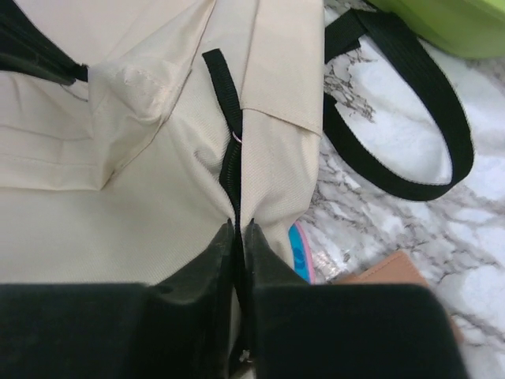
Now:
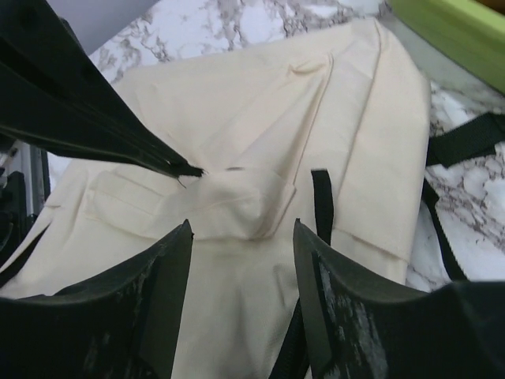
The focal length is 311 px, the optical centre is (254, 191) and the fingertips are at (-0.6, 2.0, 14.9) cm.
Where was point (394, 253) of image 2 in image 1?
[307, 128]
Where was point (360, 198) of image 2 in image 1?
[268, 78]
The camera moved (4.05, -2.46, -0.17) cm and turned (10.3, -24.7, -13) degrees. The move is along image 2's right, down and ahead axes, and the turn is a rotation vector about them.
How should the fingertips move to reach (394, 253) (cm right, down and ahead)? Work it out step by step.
Same point in image 1: (307, 128)
Lens distortion: small
Corrected for the turn = (307, 128) rotated by (-10.3, 24.7, 13) degrees = (473, 212)
Disparity in x = 473 - 394 = 79 px
Pixels from centre = 473 - 254 = 219 px
Depth = (focal length · move right - pixels from centre · move ahead) / disparity = (311 · 4.05 - 219 · (-0.17)) / 79 = (1259.55 - (-37.23)) / 79 = 1296.78 / 79 = 16.4 cm
Right of the camera = (x - centre x) · depth / focal length = (394 - 254) · 16.4 / 311 = 7.4 cm
Down from the camera = (y - centre y) · depth / focal length = (253 - 191) · 16.4 / 311 = 3.3 cm
Offset = (right, down, depth) - fingertips = (7.4, 3.3, 16.4) - (-0.6, 2.0, 14.9) = (8.0, 1.3, 1.5) cm
Between the fingers? no
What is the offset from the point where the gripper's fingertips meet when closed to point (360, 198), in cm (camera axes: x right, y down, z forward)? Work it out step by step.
Same point in image 1: (268, 78)
Lens distortion: small
Corrected for the turn = (268, 78) rotated by (-10.3, 24.7, 13) degrees = (431, 150)
Disparity in x = 431 - 360 = 71 px
Pixels from centre = 431 - 254 = 177 px
Depth = (focal length · move right - pixels from centre · move ahead) / disparity = (311 · 4.05 - 177 · (-0.17)) / 71 = (1259.55 - (-30.09)) / 71 = 1289.64 / 71 = 18.2 cm
Right of the camera = (x - centre x) · depth / focal length = (360 - 254) · 18.2 / 311 = 6.2 cm
Down from the camera = (y - centre y) · depth / focal length = (198 - 191) · 18.2 / 311 = 0.4 cm
Offset = (right, down, depth) - fingertips = (6.2, 0.4, 18.2) - (-0.6, 2.0, 14.9) = (6.8, -1.6, 3.3) cm
Between the fingers? no
